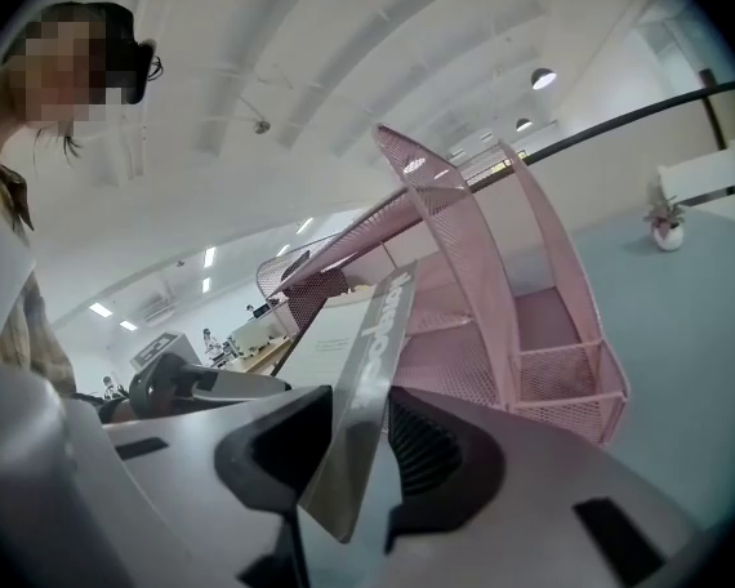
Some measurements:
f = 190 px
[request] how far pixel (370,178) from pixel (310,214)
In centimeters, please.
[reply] 231.3 centimeters
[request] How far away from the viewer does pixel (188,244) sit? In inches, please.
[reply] 70.6 inches
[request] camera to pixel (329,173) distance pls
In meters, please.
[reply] 3.667 meters
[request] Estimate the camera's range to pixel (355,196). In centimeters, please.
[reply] 414.1 centimeters
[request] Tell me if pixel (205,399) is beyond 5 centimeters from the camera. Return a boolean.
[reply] true
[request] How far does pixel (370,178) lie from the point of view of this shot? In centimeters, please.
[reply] 457.1 centimeters
